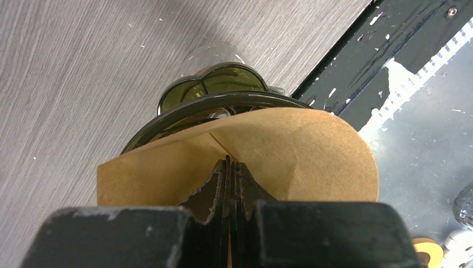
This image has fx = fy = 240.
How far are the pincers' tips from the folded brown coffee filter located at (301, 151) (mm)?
Straight-line range from the fingertips to the folded brown coffee filter located at (301, 151): 50 mm.

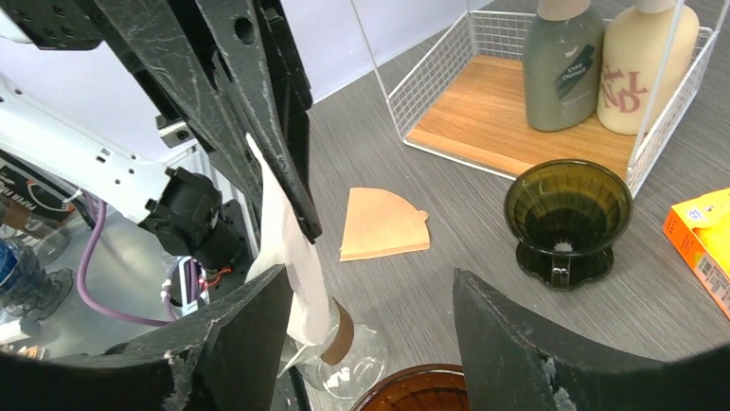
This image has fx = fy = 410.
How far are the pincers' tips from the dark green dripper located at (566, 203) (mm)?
Straight-line range from the fingertips to the dark green dripper located at (566, 203): 325 mm.

